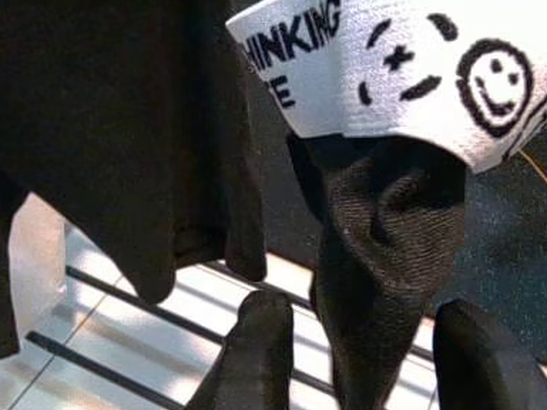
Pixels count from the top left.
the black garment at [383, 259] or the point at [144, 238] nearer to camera The black garment at [383, 259] sits closer.
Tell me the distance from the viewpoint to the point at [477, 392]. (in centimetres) The depth is 7.7 cm.
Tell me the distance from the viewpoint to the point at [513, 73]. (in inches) 3.9 in or so.
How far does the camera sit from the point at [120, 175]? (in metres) The camera is 0.441 m from the point at [120, 175].
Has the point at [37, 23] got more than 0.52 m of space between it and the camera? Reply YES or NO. NO
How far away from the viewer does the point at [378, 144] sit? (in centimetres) It's roughly 9.4 cm from the lens.
